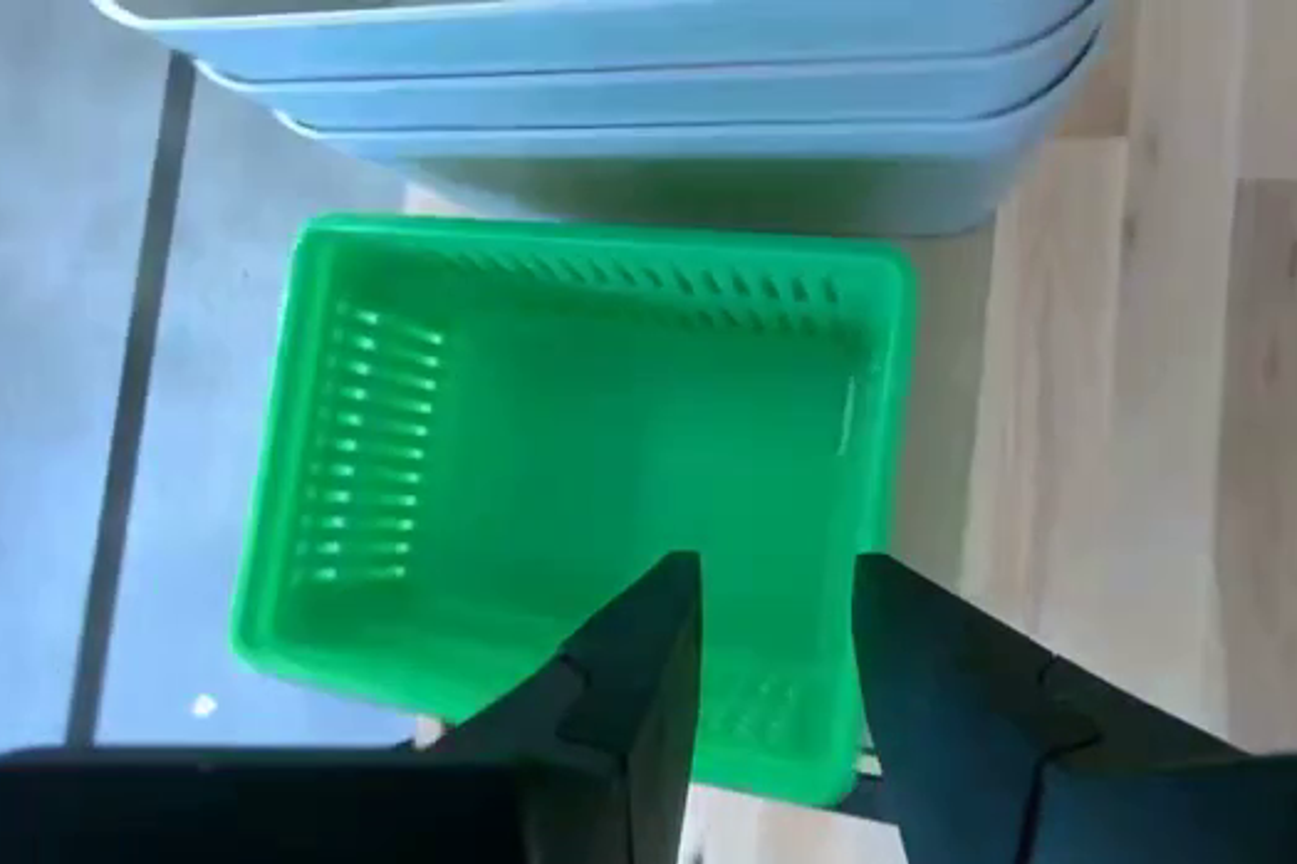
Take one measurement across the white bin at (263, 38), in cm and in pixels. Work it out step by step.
Actual size ~ 15.7 cm
Opposite edges: (162, 40), (1028, 40)
Apparent size = 1028 - 162 = 866 px
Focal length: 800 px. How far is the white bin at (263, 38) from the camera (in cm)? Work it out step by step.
Distance = focal length * actual size / apparent size = 800 * 15.7 / 866 = 14.5 cm
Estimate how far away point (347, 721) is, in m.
1.360
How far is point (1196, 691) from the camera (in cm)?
33.3
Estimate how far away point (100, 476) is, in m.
1.541
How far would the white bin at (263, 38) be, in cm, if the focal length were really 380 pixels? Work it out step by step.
Distance = focal length * actual size / apparent size = 380 * 15.7 / 866 = 6.9 cm
